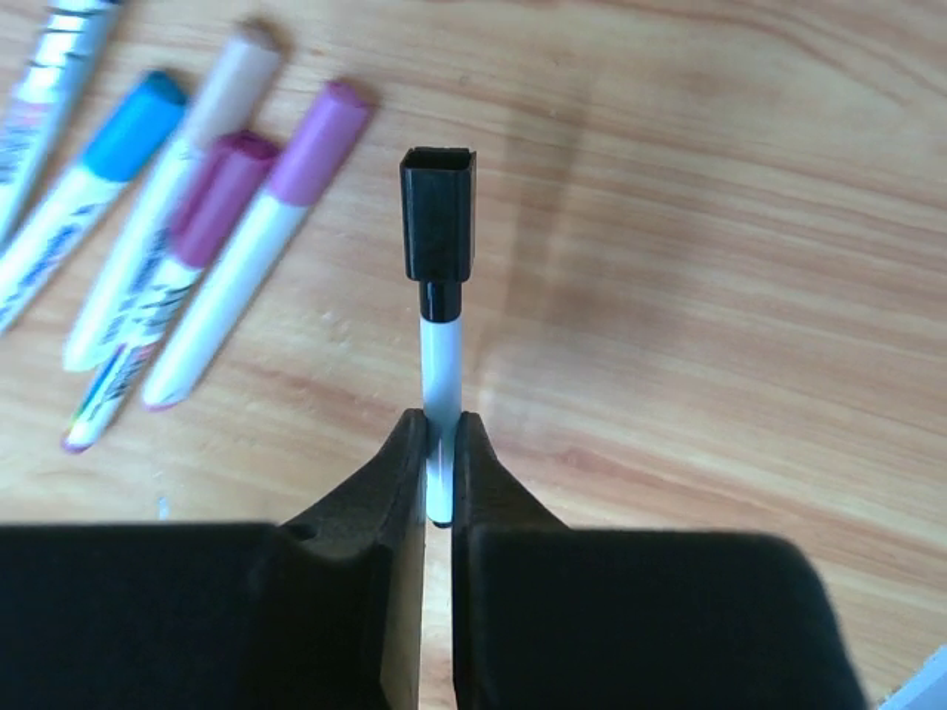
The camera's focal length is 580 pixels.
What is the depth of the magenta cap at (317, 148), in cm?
14.1
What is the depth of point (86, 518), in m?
0.239
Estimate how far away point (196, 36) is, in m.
0.137
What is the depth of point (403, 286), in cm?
16.3
